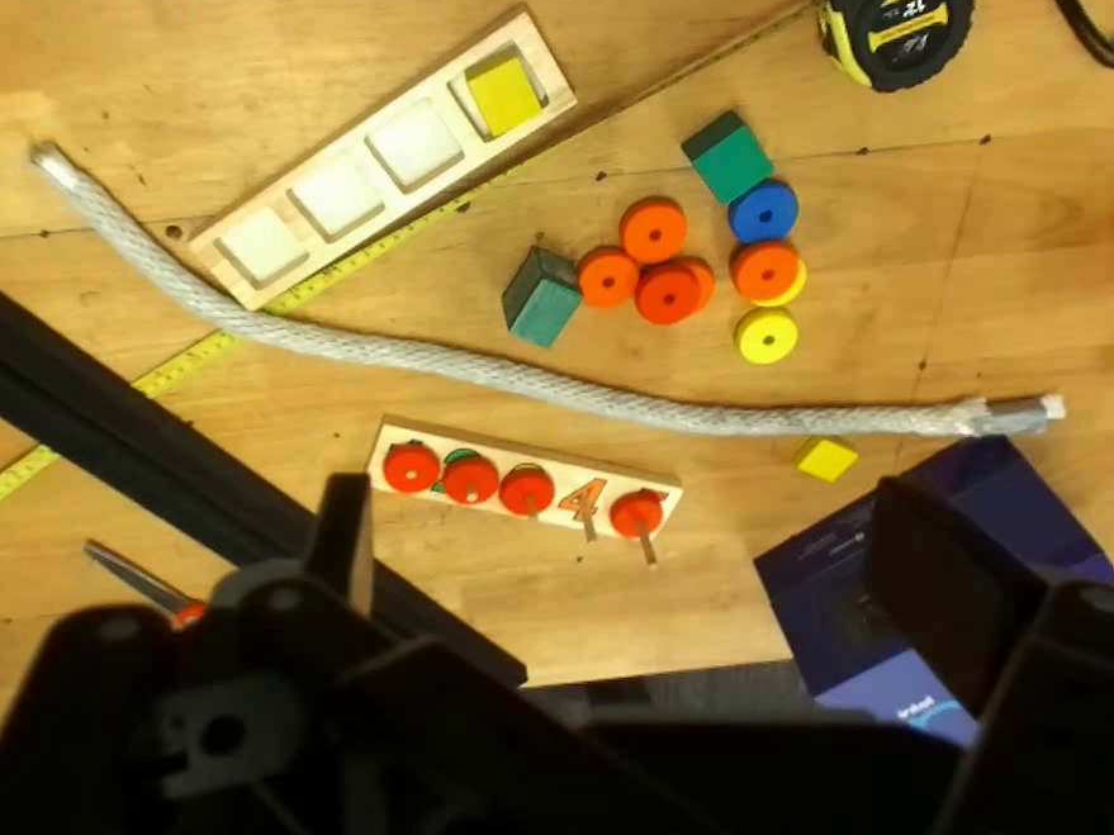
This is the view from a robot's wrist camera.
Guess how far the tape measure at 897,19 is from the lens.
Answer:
43.2 centimeters
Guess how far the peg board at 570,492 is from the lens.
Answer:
63.9 centimeters
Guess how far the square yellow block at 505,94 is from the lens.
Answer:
46.5 centimeters
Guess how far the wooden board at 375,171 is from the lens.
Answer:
48.9 centimeters
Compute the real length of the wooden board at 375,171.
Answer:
21.9 centimeters
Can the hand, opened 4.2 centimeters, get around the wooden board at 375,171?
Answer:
no
